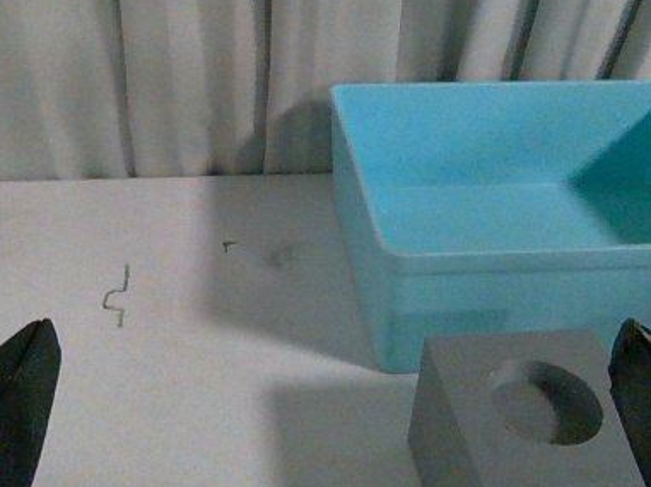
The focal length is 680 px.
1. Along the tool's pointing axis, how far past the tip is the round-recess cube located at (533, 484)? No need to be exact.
That'd be 4 inches.
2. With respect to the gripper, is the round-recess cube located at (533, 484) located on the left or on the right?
Right for the round-recess cube located at (533, 484).
